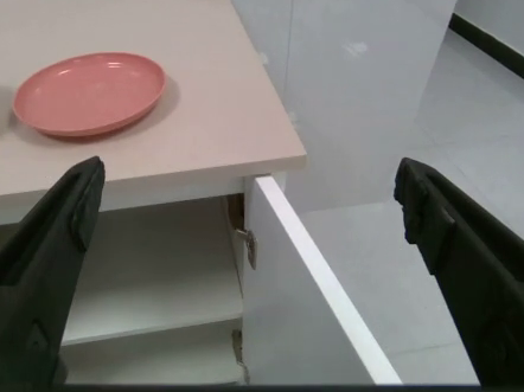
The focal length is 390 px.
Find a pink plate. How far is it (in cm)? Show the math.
Position in the image: (89, 95)
Edge pixels: (15, 111), (165, 78)
Apparent size = sqrt((165 - 15)^2 + (111 - 78)^2) = 154 px
Real size: about 16.4 cm
Depth = focal length * real size / apparent size = 390 * 16.4 / 154 = 41.5 cm
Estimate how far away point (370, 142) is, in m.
1.19
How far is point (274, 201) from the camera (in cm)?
35.0
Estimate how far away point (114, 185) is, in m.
0.35
